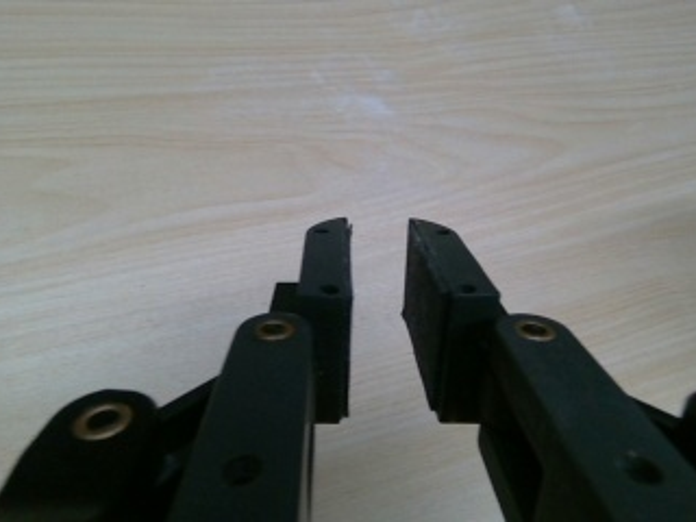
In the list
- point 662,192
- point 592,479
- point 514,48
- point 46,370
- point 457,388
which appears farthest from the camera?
point 514,48

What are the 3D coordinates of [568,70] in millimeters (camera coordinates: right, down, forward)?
(122, -105, 259)

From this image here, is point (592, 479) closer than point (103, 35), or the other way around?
point (592, 479)

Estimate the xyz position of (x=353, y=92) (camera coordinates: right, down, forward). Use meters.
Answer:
(0.003, -0.077, 0.216)

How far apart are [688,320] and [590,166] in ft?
0.26

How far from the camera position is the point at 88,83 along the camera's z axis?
0.618 feet

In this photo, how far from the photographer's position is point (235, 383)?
6.4 cm

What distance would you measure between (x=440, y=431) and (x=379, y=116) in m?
0.14

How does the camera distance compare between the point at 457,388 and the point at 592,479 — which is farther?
the point at 457,388

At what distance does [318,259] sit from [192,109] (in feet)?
0.43

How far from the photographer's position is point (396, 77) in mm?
227

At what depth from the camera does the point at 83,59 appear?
0.19m

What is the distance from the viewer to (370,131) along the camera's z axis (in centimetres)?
20.5

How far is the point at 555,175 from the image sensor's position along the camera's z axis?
213 millimetres

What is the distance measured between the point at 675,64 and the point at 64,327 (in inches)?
13.69

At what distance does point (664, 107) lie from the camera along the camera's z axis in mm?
259

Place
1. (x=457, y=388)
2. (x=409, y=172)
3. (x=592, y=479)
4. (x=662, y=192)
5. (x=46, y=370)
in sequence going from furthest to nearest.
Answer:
(x=662, y=192), (x=409, y=172), (x=46, y=370), (x=457, y=388), (x=592, y=479)

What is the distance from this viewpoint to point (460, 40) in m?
0.25

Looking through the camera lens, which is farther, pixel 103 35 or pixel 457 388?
pixel 103 35

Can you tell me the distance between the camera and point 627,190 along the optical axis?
0.22m

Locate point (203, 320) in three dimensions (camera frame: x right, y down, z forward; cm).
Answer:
(-4.5, 1.9, 14.8)

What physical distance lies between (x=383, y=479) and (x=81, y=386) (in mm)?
90
